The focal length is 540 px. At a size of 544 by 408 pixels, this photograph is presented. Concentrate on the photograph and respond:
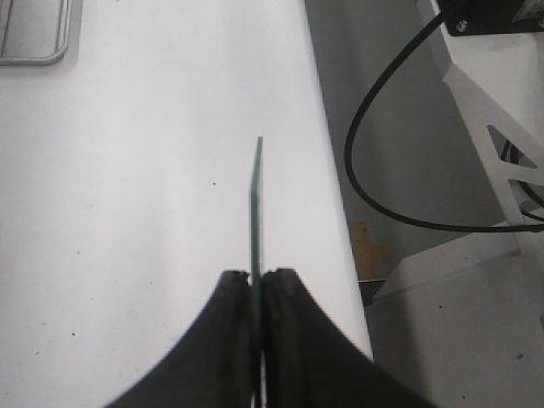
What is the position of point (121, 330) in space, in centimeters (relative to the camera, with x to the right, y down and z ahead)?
(-8.5, 7.1, 30.3)

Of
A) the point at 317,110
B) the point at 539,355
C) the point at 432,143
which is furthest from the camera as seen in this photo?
the point at 432,143

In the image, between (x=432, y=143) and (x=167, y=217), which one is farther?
(x=432, y=143)

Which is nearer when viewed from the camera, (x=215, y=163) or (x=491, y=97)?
(x=215, y=163)

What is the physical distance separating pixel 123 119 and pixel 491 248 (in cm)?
52.4

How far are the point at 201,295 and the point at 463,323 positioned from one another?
457 millimetres

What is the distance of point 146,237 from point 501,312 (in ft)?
1.495

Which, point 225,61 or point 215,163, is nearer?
point 215,163

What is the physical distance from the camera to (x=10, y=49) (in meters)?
0.381

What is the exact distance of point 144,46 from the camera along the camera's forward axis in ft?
1.314

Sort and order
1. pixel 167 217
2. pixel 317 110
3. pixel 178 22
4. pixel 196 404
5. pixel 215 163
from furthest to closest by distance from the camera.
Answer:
pixel 178 22 → pixel 317 110 → pixel 215 163 → pixel 167 217 → pixel 196 404

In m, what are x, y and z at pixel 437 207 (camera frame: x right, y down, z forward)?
(0.367, 0.008, 1.216)

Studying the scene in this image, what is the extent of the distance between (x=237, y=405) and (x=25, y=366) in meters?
0.261

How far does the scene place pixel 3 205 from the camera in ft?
1.081

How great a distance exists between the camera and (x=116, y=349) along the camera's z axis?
0.298 metres

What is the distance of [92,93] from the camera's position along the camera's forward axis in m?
0.376

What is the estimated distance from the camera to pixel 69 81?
378 millimetres

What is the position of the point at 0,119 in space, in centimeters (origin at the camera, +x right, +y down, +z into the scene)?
(-18.3, -5.7, 35.8)

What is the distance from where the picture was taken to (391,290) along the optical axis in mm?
841

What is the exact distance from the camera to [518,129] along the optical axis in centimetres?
39.3

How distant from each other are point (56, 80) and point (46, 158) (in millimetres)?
65

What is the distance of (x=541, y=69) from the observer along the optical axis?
41.2cm
